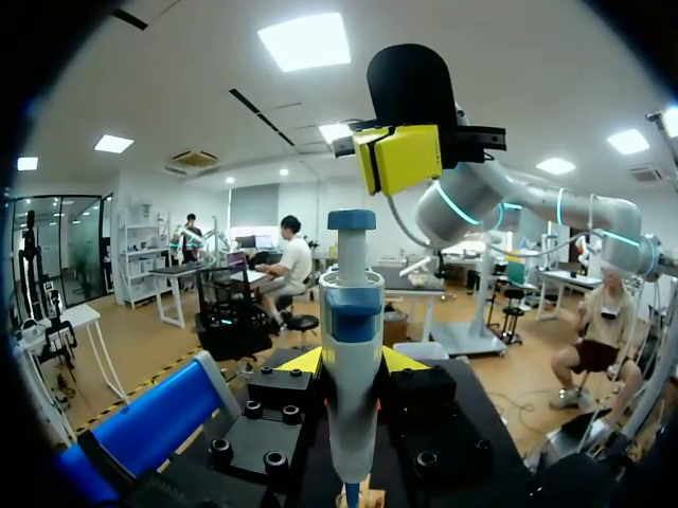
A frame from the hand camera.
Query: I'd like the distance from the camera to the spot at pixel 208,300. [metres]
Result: That's 1.474 metres.
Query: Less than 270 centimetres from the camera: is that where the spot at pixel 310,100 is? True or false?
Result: true
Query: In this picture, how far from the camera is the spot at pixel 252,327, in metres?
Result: Around 1.558 metres.
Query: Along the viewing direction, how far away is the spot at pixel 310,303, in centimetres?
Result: Its depth is about 372.6 centimetres.
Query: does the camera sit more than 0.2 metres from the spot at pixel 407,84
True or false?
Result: false
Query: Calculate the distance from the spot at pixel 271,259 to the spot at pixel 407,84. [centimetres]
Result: Approximately 448.4 centimetres.
